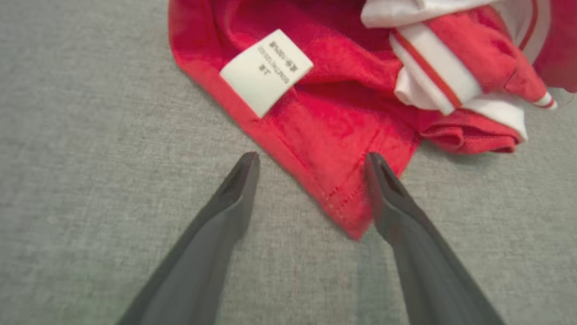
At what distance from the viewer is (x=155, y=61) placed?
0.128 meters

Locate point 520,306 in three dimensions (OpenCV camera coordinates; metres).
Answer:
(0.088, 0.055, 0.094)

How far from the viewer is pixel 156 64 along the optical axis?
12.7 centimetres

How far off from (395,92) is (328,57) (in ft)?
0.110

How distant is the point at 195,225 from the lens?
7.3 cm

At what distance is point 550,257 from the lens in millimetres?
106

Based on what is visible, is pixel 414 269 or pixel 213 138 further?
pixel 213 138

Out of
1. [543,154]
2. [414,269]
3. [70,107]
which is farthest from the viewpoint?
[543,154]

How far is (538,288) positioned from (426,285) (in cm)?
8.2

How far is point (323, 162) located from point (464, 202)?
0.223 feet

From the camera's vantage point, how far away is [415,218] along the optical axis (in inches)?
2.83

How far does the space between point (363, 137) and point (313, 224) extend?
0.149 feet

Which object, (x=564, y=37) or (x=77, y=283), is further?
(x=564, y=37)

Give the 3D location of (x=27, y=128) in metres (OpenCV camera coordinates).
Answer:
(-0.098, -0.012, 0.100)

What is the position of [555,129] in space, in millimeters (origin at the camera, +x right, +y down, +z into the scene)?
(174, -21, 155)

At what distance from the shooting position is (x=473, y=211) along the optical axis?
0.365 ft

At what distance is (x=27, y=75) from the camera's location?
11.2 cm

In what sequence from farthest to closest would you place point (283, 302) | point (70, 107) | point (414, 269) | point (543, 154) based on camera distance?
point (543, 154) > point (70, 107) > point (283, 302) > point (414, 269)

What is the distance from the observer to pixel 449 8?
0.095m

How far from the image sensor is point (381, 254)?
0.317 ft

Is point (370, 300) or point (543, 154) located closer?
point (370, 300)

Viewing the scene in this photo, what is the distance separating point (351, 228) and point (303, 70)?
60mm
